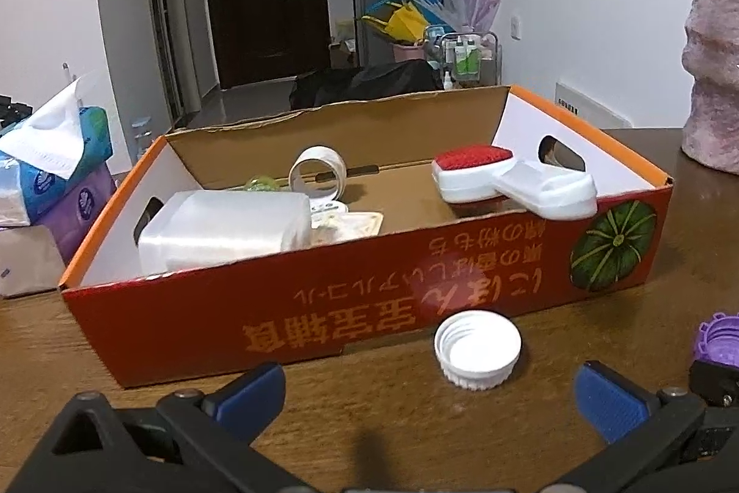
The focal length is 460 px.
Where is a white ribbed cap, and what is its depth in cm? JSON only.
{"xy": [476, 349], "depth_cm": 21.4}
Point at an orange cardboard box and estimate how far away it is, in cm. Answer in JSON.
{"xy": [372, 310], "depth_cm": 21.8}
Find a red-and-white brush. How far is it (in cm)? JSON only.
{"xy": [513, 185], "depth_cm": 21.9}
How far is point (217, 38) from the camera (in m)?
3.82
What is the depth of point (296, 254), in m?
0.19
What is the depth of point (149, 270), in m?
0.20
